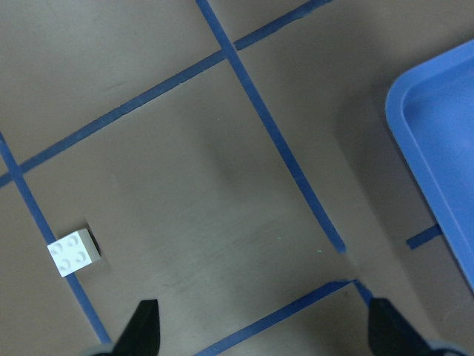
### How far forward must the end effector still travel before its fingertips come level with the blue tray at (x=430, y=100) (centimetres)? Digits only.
17.1

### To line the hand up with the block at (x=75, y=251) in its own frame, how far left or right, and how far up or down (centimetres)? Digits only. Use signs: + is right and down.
-16.7, 2.8

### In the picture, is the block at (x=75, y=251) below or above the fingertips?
above

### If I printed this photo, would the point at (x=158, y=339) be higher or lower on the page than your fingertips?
lower

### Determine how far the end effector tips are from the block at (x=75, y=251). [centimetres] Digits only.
23.1

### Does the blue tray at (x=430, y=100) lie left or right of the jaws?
right

